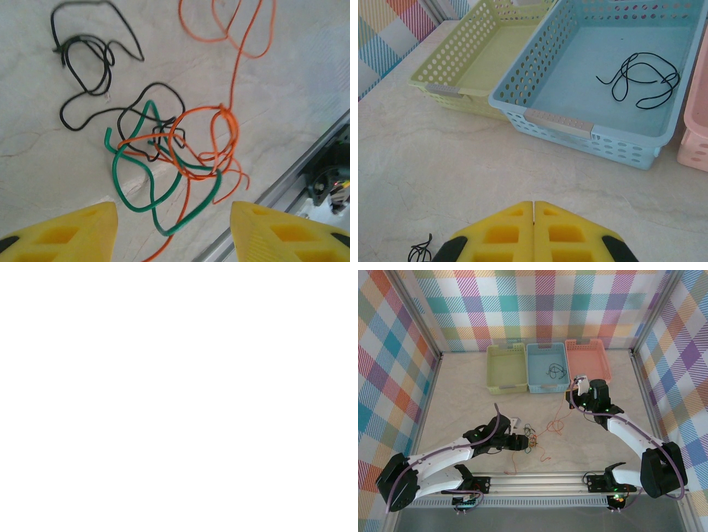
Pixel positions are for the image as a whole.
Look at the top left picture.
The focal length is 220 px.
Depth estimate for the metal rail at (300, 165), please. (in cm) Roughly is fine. 31
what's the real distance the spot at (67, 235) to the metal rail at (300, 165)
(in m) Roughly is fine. 0.33
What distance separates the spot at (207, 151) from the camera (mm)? 204
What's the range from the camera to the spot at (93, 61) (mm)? 144
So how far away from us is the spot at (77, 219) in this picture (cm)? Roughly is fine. 7
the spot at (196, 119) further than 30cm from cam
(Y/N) N.
